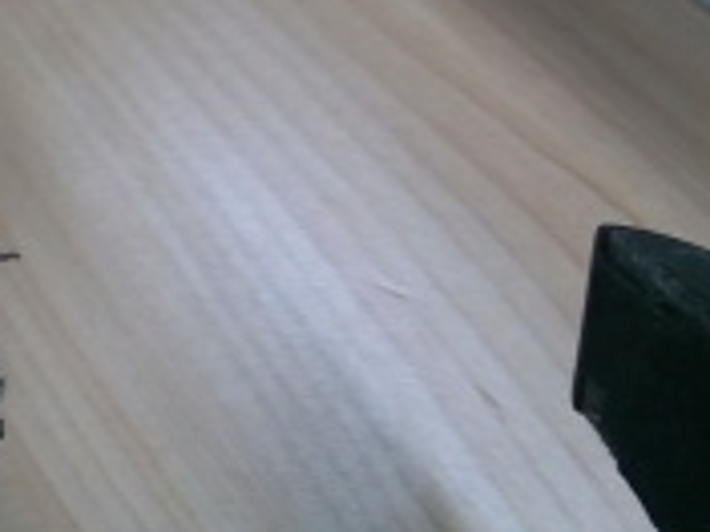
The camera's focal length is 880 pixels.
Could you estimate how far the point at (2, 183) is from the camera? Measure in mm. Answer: Approximately 170 mm.
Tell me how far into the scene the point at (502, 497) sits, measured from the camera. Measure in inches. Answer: Approximately 6.0 in.
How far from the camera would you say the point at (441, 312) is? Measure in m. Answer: Approximately 0.166 m.
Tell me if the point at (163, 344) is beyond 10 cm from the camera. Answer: Yes.
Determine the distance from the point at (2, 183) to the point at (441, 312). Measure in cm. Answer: Approximately 9.1 cm.
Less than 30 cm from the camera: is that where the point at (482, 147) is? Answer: Yes.
